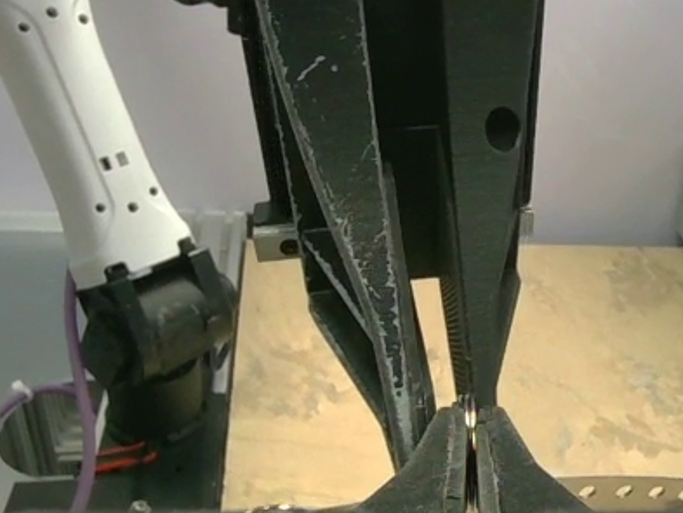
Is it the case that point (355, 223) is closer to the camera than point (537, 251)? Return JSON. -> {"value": true}
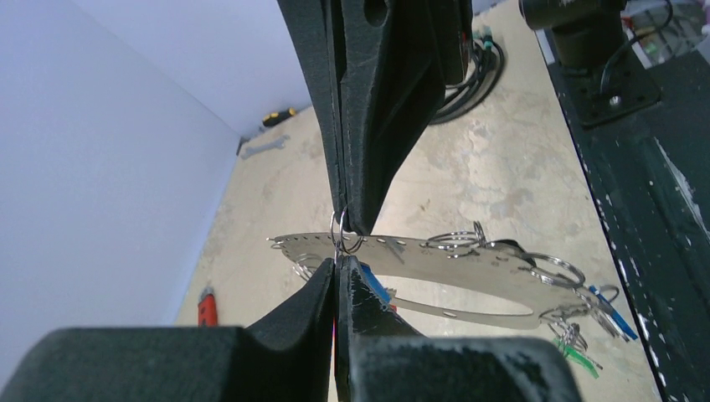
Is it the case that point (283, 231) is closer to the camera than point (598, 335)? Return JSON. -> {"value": false}
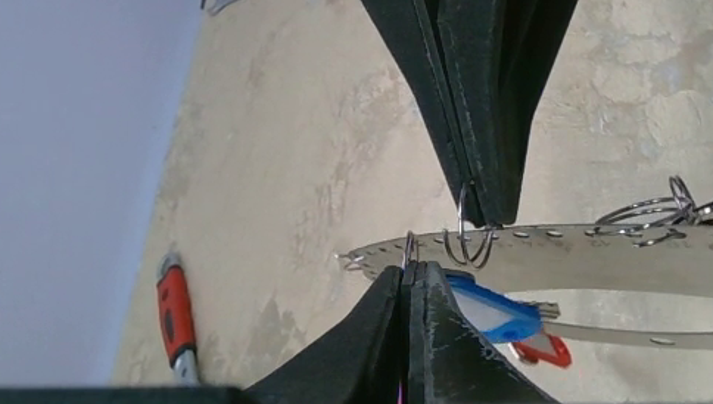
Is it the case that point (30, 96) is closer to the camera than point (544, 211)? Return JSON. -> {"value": false}
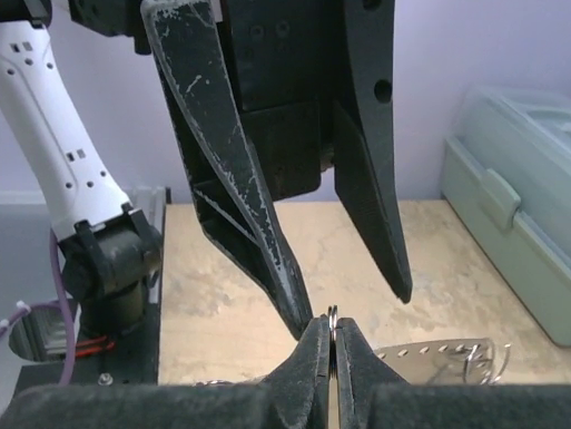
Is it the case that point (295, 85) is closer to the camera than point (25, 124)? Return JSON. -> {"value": true}
